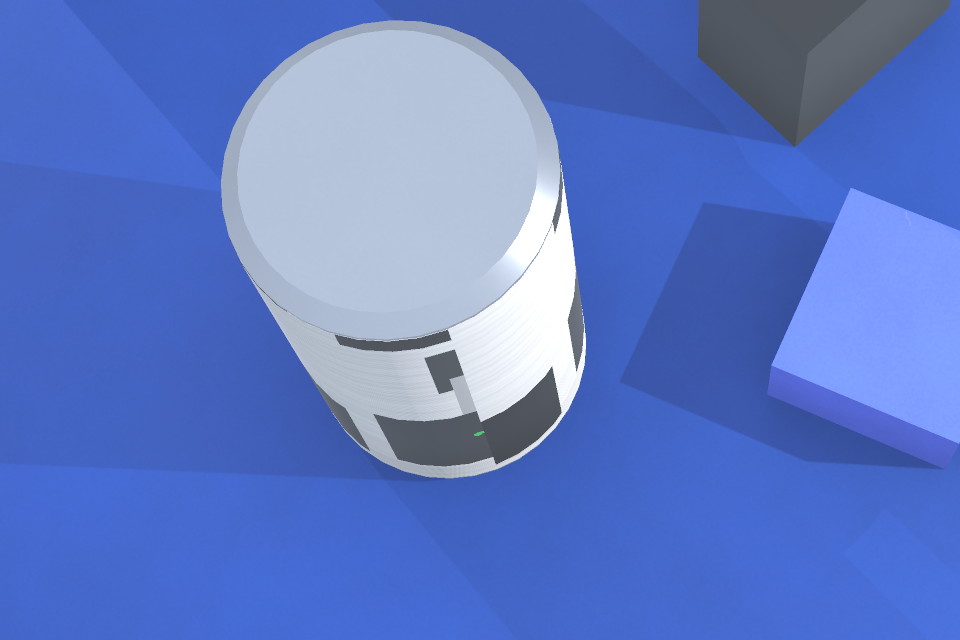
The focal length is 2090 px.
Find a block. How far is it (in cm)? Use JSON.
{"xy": [880, 331], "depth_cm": 48.0}
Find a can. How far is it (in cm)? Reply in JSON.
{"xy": [413, 242], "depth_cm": 39.3}
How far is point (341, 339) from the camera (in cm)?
39.7
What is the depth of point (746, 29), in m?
0.490
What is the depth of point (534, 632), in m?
0.491
